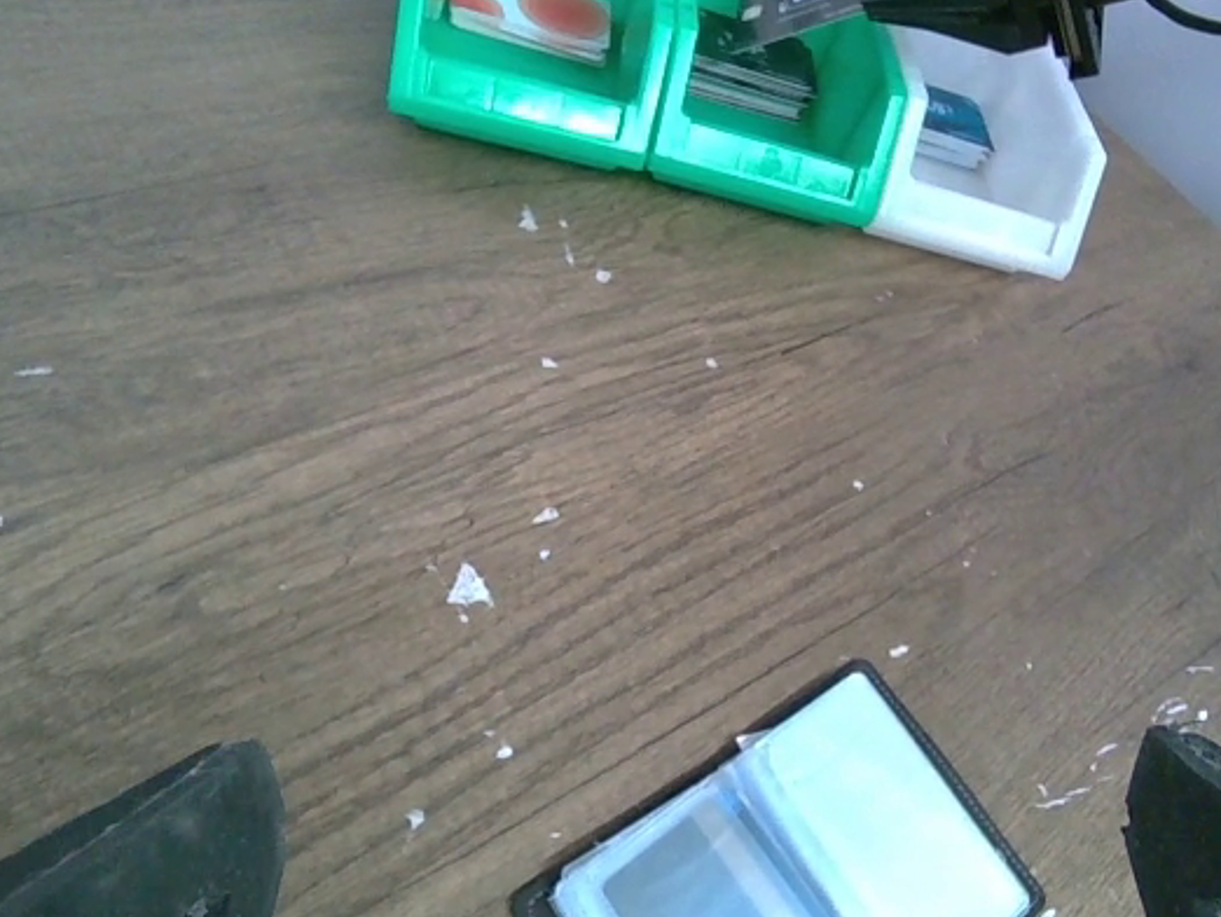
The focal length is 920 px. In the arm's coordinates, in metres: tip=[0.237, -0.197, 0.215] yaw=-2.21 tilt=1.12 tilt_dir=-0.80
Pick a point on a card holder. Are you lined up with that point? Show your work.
Card holder: pixel (822, 871)
Where the gripper would land if it went straight down: below the image
Gap right in the image ≈ 0.102 m
Gap up in the image ≈ 0.044 m
Image right, in the arm's axes = (cos(yaw), sin(yaw)) = (cos(-2.21), sin(-2.21)) = (-0.597, -0.803)
Image up, in the arm's axes = (-sin(yaw), cos(yaw)) = (0.803, -0.597)
Move = gap right * image right + gap up * image up = 0.102 * (-0.597, -0.803) + 0.044 * (0.803, -0.597) = (-0.026, -0.108) m
Goal = tip + move = (0.237, -0.197) + (-0.026, -0.108) = (0.211, -0.305) m
Length of the move = sqrt((-0.026)^2 + (-0.108)^2) = 0.111 m
Lined up (within 0.02 m)? 0.111 >= 0.02, so no
